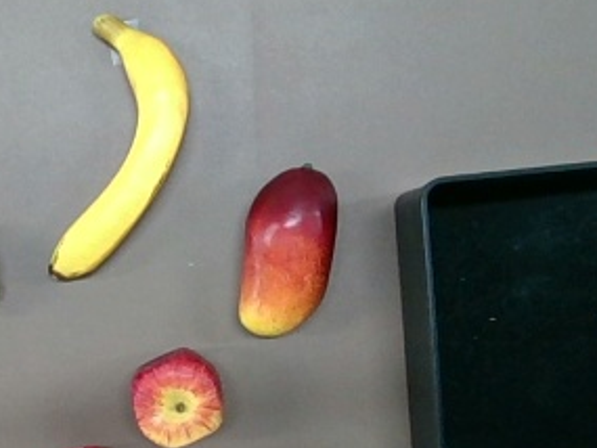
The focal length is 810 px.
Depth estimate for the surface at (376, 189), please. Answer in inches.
About 24.5 inches.
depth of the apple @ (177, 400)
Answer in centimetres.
About 54.6 centimetres.
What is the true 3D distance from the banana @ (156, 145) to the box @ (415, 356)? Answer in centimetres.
About 23.6 centimetres.
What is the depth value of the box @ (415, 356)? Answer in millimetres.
About 592 millimetres.
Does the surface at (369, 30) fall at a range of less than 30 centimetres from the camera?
No.
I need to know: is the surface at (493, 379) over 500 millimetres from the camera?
Yes.
